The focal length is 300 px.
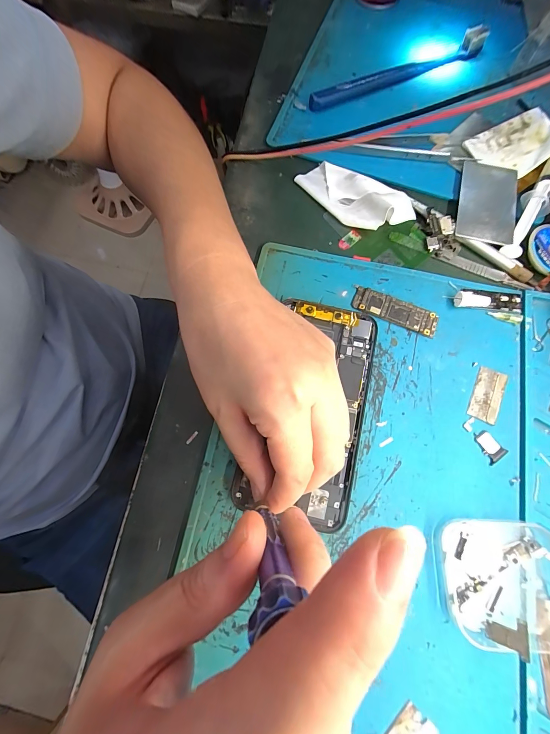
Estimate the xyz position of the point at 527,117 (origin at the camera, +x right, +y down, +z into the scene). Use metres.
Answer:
(0.219, -0.215, 0.256)

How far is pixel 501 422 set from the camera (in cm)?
20.3

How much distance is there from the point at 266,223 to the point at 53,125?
15.9 cm

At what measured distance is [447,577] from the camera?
0.181m

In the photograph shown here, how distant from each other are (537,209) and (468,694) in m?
0.333

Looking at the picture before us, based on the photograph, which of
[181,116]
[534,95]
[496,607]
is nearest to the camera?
[496,607]

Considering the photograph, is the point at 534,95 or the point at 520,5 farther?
the point at 520,5

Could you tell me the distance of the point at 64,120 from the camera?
0.205 m

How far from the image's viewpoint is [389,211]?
230mm

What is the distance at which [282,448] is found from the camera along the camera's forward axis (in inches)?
5.37

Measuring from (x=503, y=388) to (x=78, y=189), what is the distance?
1.443 meters

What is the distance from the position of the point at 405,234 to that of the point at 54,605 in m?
1.189

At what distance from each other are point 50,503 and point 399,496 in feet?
1.137

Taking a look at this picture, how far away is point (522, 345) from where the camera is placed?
0.219m

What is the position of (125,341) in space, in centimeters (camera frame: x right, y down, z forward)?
(-18.7, -3.2, 37.1)

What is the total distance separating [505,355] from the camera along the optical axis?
21.8 centimetres

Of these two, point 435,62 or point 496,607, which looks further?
point 435,62

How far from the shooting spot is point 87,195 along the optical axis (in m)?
1.112

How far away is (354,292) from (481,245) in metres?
0.109

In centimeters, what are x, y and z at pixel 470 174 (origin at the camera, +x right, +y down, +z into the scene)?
(16.7, -16.5, 25.3)

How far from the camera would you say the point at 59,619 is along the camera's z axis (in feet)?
2.640

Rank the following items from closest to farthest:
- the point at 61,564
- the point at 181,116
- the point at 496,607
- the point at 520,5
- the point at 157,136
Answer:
the point at 496,607 → the point at 157,136 → the point at 181,116 → the point at 520,5 → the point at 61,564

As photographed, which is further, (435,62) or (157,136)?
(435,62)
